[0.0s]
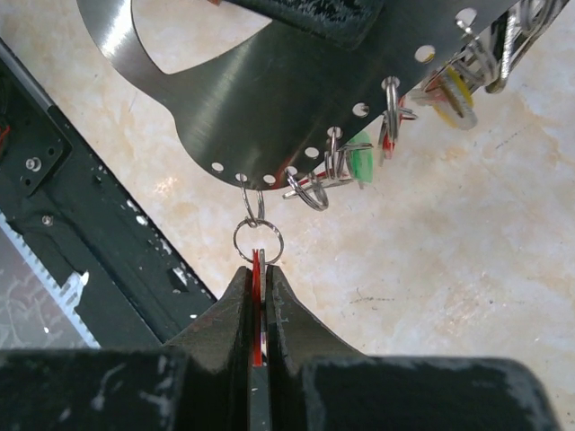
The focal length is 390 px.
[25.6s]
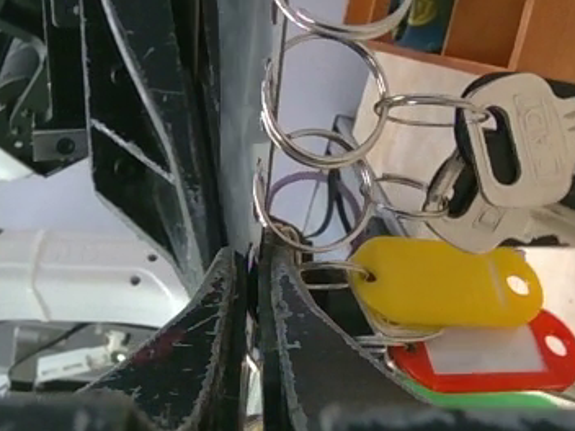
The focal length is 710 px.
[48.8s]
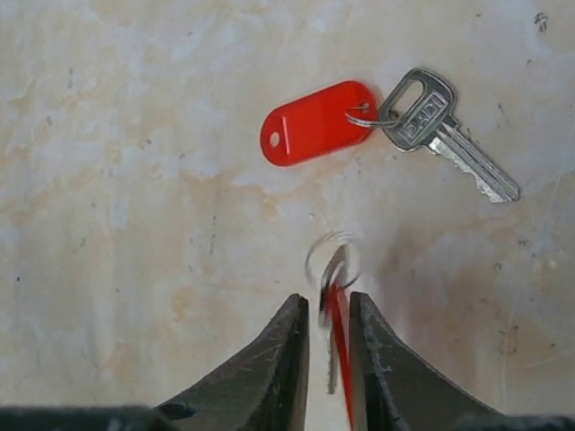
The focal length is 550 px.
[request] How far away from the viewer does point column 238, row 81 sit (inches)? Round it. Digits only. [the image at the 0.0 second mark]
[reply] 4
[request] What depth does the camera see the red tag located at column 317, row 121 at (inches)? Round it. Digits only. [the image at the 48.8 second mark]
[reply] 8
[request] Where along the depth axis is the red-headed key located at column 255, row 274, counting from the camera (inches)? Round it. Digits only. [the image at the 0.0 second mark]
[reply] 5
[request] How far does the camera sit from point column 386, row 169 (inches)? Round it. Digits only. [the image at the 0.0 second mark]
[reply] 11
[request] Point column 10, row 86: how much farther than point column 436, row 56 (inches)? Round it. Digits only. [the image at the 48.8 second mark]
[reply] 6
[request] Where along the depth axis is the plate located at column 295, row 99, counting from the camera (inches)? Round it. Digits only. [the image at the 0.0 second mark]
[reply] 4
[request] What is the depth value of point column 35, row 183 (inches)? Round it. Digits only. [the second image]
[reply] 30
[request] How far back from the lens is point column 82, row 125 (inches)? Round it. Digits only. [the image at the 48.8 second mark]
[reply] 11
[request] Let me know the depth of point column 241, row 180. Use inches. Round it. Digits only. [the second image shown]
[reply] 6
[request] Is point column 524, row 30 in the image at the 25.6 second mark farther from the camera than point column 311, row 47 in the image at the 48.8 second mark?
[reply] Yes.
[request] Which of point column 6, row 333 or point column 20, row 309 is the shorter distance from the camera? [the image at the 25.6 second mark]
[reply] point column 20, row 309
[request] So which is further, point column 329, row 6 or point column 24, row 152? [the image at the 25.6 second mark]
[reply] point column 329, row 6
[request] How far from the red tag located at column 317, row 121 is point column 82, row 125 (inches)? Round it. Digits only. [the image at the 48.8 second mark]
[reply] 5
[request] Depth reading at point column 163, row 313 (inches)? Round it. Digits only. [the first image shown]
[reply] 13
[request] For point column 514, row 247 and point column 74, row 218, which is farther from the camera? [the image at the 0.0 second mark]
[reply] point column 74, row 218
